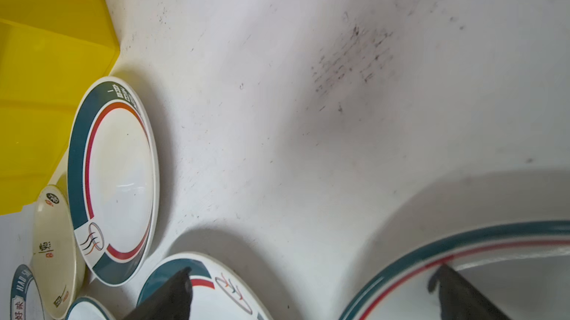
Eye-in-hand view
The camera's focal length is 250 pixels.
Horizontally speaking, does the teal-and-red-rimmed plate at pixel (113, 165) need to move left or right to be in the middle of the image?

Right.

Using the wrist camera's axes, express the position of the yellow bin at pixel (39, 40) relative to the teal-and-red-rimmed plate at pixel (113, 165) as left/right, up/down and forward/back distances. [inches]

Left: 0.7 in; up: 4.0 in; back: 2.0 in.

